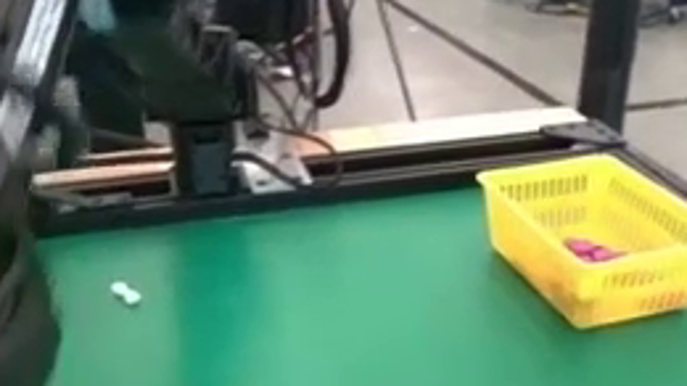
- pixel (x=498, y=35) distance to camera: 161 in
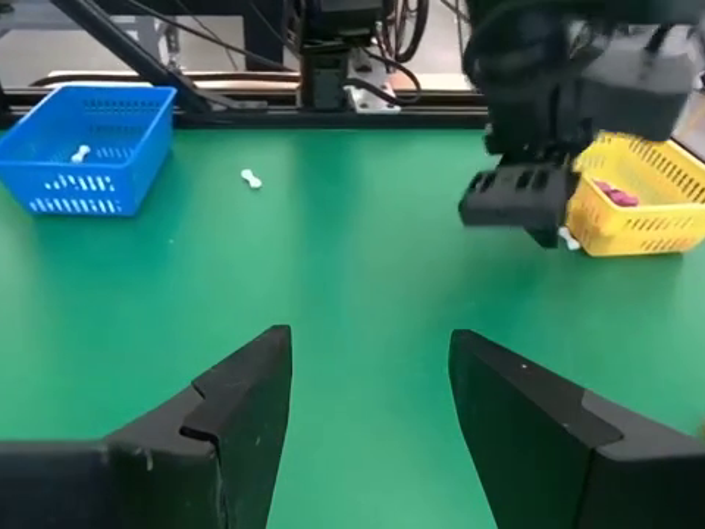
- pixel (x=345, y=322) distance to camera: 13 in
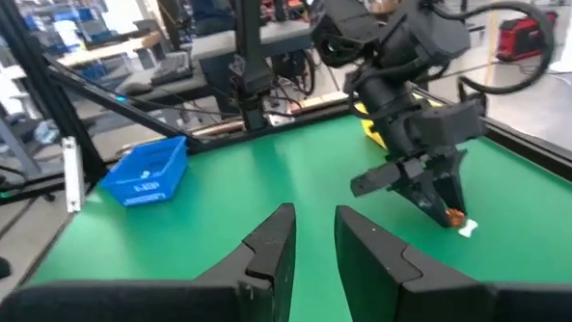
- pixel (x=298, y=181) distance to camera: 20 in
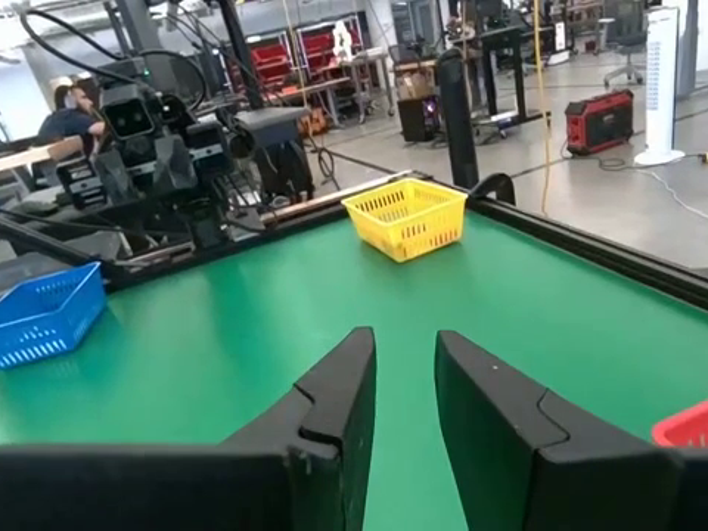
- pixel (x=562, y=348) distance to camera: 13 in
